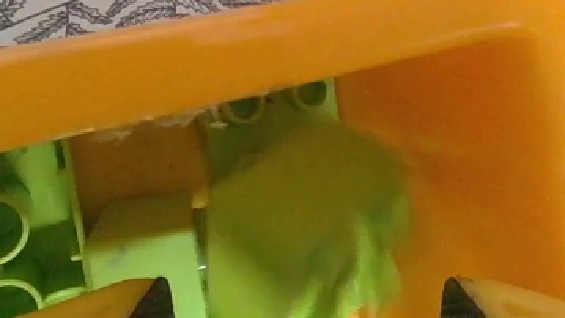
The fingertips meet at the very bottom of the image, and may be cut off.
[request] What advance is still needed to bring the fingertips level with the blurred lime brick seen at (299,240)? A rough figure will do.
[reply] Approx. 2 centimetres.
